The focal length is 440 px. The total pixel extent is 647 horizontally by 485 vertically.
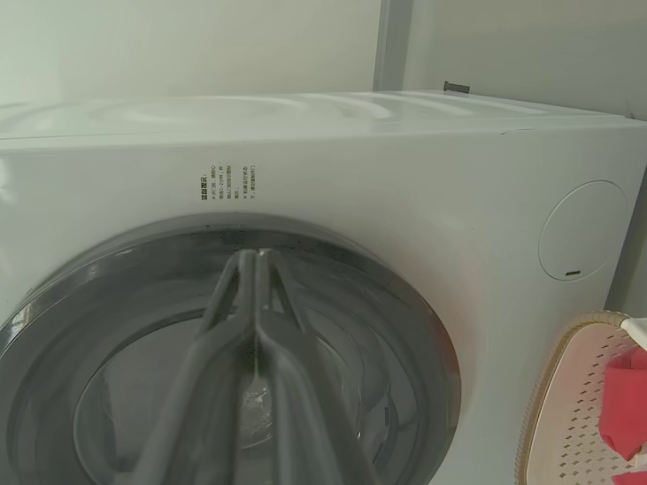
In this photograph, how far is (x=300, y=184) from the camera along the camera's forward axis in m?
0.397

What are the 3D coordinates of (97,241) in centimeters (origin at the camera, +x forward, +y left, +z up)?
(36.6, 20.1, 0.2)

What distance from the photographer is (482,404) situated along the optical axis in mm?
545

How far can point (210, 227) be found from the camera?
1.177 feet

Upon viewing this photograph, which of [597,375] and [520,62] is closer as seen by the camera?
[597,375]

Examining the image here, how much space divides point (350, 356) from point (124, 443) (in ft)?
0.904

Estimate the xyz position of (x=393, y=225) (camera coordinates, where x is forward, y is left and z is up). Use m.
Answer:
(0.432, -0.067, 0.017)

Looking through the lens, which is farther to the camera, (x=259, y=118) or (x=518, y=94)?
(x=518, y=94)

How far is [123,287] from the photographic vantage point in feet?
1.186

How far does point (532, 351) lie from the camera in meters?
0.534

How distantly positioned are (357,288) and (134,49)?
705mm

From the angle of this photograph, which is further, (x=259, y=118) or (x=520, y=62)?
(x=520, y=62)

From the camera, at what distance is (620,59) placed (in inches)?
20.60

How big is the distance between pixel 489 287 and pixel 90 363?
418 mm

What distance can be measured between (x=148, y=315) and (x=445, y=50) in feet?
2.488

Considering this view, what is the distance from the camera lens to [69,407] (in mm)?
410

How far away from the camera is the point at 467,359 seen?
1.686ft

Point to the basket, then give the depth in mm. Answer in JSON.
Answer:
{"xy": [557, 449], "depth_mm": 509}
